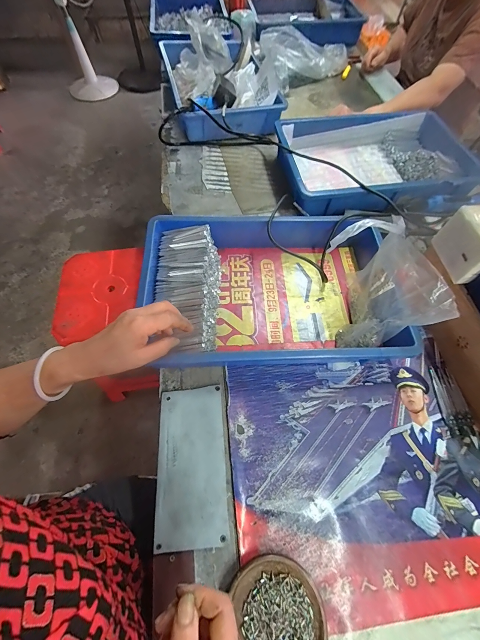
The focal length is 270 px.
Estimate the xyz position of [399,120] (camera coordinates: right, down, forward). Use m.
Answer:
(0.417, -0.521, 0.695)

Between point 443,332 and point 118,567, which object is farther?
point 443,332

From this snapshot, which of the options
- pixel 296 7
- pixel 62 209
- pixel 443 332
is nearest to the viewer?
pixel 443 332

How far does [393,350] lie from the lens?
0.393 m

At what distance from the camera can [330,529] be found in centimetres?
35.1

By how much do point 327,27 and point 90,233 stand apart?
52.02 inches

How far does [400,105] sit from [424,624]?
3.488ft

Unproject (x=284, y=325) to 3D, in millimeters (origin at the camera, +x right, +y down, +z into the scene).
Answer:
(81, 10, 484)

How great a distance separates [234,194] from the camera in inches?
25.61

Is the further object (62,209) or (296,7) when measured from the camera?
(62,209)

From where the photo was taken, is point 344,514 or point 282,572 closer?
point 282,572

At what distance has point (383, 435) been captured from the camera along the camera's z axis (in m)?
0.408

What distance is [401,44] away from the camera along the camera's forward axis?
0.930 metres

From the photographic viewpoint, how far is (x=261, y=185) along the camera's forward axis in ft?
2.176

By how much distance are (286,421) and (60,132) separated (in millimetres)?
2184

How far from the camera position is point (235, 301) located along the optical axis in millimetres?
504

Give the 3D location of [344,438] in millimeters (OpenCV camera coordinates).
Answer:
(160, 180, 406)

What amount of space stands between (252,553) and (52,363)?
339 mm

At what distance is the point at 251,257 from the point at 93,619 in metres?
0.523

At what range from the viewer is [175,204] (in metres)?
0.618

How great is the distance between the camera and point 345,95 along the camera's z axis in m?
0.853

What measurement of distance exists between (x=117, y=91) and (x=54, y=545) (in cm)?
257.2

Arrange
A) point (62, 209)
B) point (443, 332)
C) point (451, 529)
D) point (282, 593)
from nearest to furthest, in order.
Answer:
point (282, 593) → point (451, 529) → point (443, 332) → point (62, 209)
